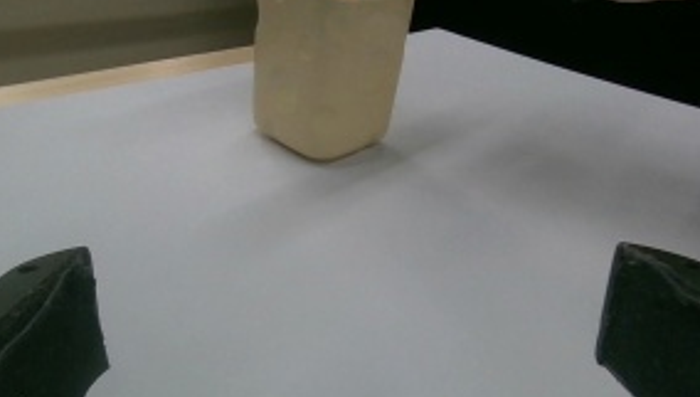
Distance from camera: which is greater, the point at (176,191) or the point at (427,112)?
point at (427,112)
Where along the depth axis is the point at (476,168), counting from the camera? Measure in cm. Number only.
39.6
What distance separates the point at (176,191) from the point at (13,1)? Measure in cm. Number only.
134.3
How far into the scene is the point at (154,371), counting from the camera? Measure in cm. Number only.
19.9
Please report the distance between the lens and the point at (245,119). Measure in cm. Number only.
41.5
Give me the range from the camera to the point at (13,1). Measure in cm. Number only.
130.7
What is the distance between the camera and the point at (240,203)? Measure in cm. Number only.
31.3
